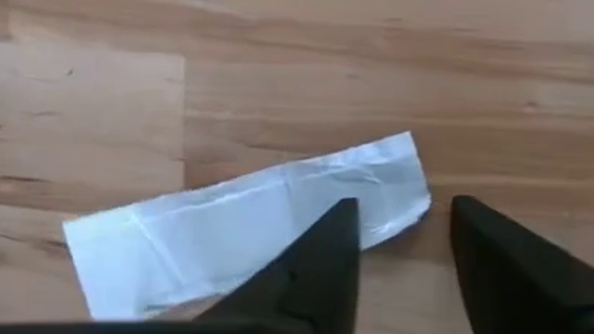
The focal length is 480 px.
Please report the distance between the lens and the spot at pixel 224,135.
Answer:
10.7 cm
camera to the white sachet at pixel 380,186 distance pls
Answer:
9.6 cm
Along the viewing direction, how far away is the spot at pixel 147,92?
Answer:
11.1 cm
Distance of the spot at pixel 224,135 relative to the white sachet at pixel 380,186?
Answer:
3.6 cm
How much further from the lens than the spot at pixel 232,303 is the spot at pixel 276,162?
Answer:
4.0 cm
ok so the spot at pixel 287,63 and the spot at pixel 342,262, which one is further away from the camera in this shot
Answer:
the spot at pixel 287,63
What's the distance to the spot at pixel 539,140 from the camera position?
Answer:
8.7 cm
